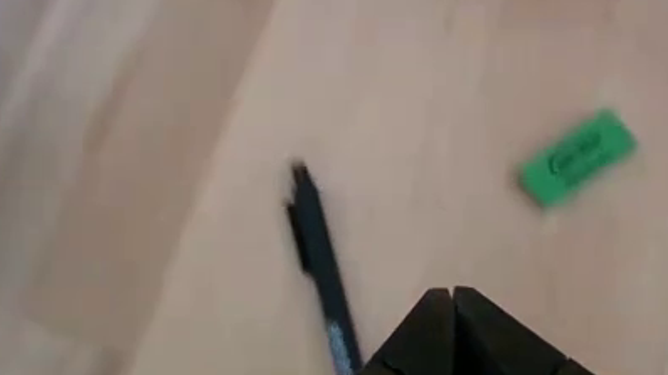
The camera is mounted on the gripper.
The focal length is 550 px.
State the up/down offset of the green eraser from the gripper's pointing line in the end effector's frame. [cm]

Up: 0.4cm.

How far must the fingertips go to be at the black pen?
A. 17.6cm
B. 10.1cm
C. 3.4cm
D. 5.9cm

B. 10.1cm

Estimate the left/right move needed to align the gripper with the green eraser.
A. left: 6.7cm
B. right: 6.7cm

B. right: 6.7cm

